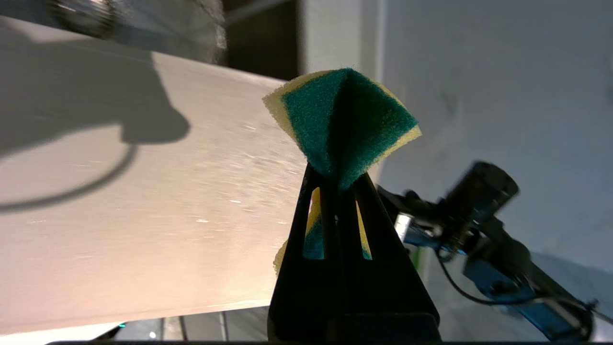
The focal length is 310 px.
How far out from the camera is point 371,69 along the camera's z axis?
2.202 feet

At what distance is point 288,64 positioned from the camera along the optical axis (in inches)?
23.44

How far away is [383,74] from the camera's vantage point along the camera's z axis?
0.650m
